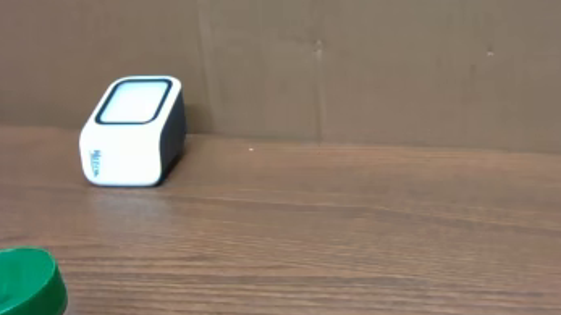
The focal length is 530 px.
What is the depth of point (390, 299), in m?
0.386
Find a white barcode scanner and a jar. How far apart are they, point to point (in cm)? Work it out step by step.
White barcode scanner: pixel (134, 131), depth ≈ 54.9 cm
Jar: pixel (0, 291), depth ≈ 27.8 cm
Offset across the image ≈ 10.3 cm
Depth offset = 54.9 - 27.8 = 27.1 cm
Straight-line distance = sqrt(offset across the image^2 + depth offset^2) = sqrt(10.3^2 + 27.1^2) = 29.0 cm
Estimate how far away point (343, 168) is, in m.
0.585
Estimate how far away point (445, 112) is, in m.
0.609
